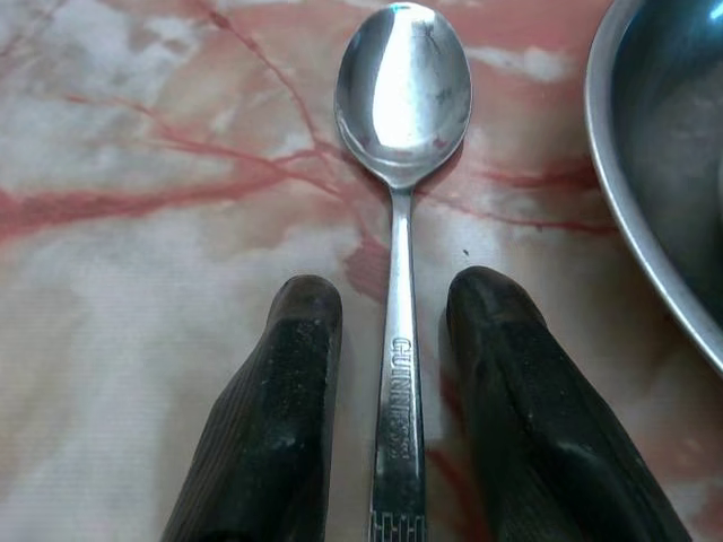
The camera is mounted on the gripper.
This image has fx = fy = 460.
How much is the distance from pixel 660,445 to pixel 372,259?
a. 4.8 inches
b. 7.6 inches
c. 3.0 inches
c. 3.0 inches

Farther one, the silver metal spoon located at 397,225 or pixel 414,508?
a. pixel 414,508
b. the silver metal spoon located at 397,225
b. the silver metal spoon located at 397,225

Please determine how far apart pixel 610,24 and the silver metal spoon located at 397,225 are.
a. 1.4 inches
b. 2.9 inches
c. 0.7 inches
d. 0.3 inches
b. 2.9 inches

